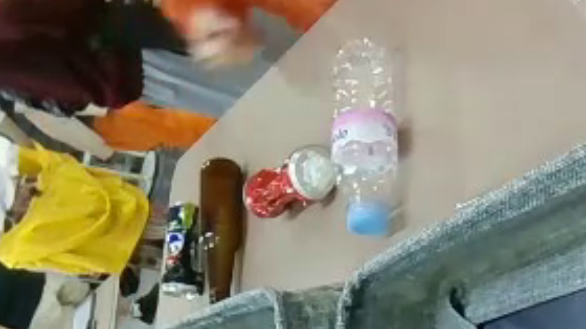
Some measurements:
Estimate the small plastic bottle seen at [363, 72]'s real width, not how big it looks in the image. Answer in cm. 5.2 cm
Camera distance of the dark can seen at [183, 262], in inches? 38.9 in
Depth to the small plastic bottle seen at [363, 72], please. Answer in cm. 65.1 cm
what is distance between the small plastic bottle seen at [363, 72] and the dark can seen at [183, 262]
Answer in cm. 42.9 cm
